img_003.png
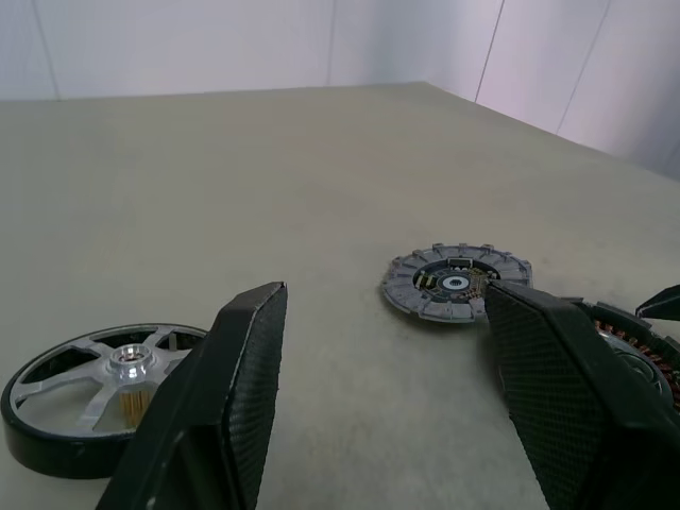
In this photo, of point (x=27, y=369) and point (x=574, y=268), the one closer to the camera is point (x=27, y=369).
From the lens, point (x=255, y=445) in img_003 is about 71 mm away.
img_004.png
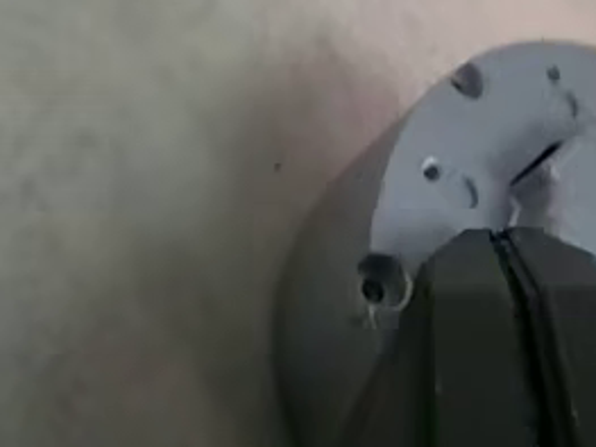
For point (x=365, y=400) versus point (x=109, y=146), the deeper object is point (x=109, y=146).
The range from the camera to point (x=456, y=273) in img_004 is 80 mm.
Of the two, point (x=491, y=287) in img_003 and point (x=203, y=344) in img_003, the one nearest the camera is point (x=203, y=344) in img_003.
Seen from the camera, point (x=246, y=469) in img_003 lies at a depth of 67 mm.
